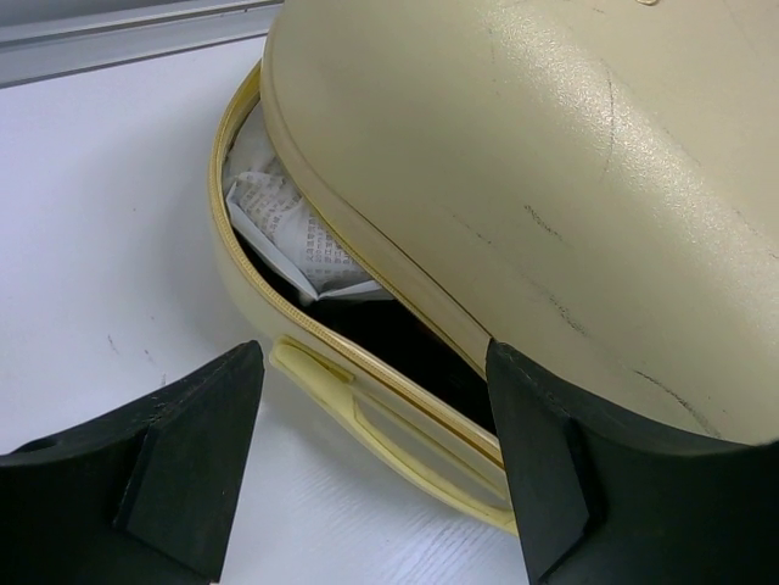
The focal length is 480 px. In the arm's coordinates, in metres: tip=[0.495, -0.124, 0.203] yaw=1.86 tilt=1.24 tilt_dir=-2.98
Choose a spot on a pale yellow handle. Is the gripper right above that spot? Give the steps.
Pale yellow handle: at (334, 393)
Spot straight below the gripper: (281, 412)
Offset right in the picture ~ 0.014 m
Offset up in the picture ~ 0.003 m
Picture right, in the arm's axes = (cos(yaw), sin(yaw)) = (cos(1.86), sin(1.86)) = (-0.285, 0.958)
Picture up, in the arm's axes = (-sin(yaw), cos(yaw)) = (-0.958, -0.285)
Move = offset right * picture right + offset up * picture up = 0.014 * (-0.285, 0.958) + 0.003 * (-0.958, -0.285) = (-0.007, 0.013) m
New position = tip + move = (0.495, -0.124) + (-0.007, 0.013) = (0.488, -0.111) m
Length of the move = sqrt((-0.007)**2 + 0.013**2) = 0.015 m
Lined up (within 0.02 m)? 0.015 < 0.02, so yes
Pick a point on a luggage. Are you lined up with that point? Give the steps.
Luggage: at (550, 173)
Spot straight below the gripper: (281, 412)
Offset right in the picture ~ 0.056 m
Offset up in the picture ~ 0.062 m
Picture right, in the arm's axes = (cos(yaw), sin(yaw)) = (cos(1.86), sin(1.86)) = (-0.285, 0.958)
Picture up, in the arm's axes = (-sin(yaw), cos(yaw)) = (-0.958, -0.285)
Move = offset right * picture right + offset up * picture up = 0.056 * (-0.285, 0.958) + 0.062 * (-0.958, -0.285) = (-0.075, 0.036) m
New position = tip + move = (0.495, -0.124) + (-0.075, 0.036) = (0.420, -0.088) m
Length of the move = sqrt((-0.075)**2 + 0.036**2) = 0.083 m
Lined up (within 0.02 m)? 0.083 >= 0.02, so no
